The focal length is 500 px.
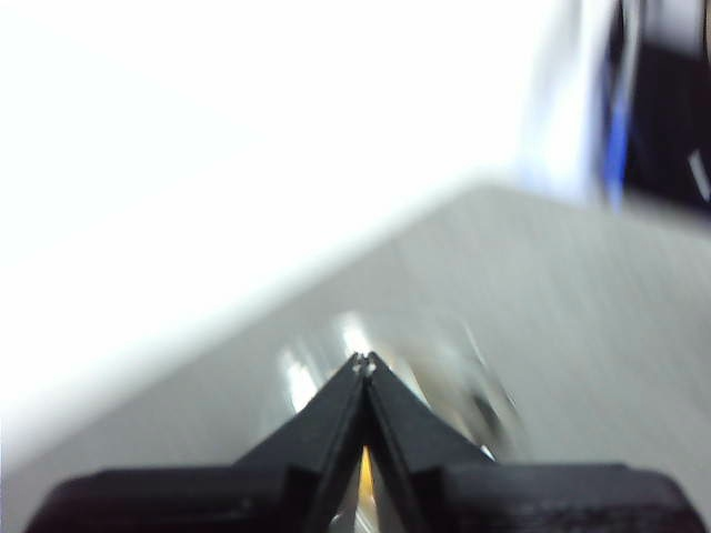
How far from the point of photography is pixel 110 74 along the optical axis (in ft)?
1.95

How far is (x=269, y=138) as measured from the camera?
0.77 m

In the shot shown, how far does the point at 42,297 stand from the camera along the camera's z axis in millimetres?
660

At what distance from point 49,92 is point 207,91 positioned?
0.18 metres

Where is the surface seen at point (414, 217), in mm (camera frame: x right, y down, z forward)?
(105, -103, 1029)

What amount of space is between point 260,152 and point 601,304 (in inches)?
22.36

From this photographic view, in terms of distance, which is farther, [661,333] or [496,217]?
[496,217]

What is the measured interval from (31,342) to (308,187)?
470mm

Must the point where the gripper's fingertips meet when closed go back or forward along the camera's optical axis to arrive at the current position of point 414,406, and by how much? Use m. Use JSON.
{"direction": "back", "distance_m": 0.034}

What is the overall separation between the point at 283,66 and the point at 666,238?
0.69 meters

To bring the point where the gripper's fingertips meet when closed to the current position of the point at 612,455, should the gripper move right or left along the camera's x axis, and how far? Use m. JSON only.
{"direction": "right", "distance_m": 0.270}

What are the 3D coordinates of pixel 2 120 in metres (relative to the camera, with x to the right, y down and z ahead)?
(-0.390, -0.159, 0.545)

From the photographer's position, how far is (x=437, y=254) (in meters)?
0.91

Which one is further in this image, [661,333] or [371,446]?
[661,333]

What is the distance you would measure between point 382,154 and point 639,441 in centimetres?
62.0

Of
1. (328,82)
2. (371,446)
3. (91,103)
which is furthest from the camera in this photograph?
(328,82)

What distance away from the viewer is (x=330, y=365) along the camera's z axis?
532 millimetres

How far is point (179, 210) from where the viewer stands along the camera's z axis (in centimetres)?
74.4

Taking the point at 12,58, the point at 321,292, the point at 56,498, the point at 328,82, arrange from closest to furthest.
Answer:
the point at 56,498 < the point at 12,58 < the point at 328,82 < the point at 321,292

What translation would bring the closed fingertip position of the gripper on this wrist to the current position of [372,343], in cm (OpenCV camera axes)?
(1.0, 5.8, 42.6)

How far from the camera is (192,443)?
2.061 ft

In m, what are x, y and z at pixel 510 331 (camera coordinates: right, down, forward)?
(0.211, 0.093, 0.728)

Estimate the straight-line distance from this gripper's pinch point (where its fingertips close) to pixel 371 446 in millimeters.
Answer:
26

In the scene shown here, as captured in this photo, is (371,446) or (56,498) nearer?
(56,498)

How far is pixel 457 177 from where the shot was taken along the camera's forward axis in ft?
3.66

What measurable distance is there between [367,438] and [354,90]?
2.597 ft

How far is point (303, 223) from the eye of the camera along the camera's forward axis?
91.4cm
